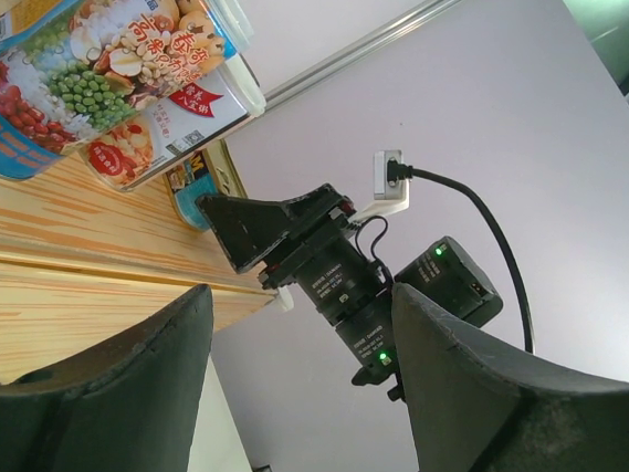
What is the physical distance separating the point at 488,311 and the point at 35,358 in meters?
0.350

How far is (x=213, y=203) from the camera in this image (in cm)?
35.6

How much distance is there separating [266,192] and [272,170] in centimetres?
5.2

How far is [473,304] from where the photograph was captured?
30.5 cm

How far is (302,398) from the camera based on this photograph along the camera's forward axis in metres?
0.892

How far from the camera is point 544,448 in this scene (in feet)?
0.191

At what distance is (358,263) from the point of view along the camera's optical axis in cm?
33.9

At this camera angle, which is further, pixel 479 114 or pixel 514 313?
pixel 479 114

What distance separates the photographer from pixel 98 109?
0.200 meters

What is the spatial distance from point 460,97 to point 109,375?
3.055 feet

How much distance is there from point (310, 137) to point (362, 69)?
0.187 metres

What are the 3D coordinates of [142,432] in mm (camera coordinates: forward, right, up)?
(82, -34, -38)

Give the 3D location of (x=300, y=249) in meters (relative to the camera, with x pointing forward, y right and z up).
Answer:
(0.336, -0.011, -0.010)

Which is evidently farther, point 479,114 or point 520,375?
point 479,114

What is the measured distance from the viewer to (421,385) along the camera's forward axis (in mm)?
112

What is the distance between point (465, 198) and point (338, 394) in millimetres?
471

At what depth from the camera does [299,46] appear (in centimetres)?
87.8

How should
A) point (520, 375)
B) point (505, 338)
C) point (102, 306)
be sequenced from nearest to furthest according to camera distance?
point (520, 375), point (102, 306), point (505, 338)

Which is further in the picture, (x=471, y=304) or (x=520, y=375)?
(x=471, y=304)

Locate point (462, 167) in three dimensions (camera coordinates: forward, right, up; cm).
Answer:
(86.8, 29.7, 13.7)

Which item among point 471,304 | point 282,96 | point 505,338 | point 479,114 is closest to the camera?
point 471,304

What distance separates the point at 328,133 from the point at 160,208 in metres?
0.644

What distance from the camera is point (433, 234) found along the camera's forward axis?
0.866 metres
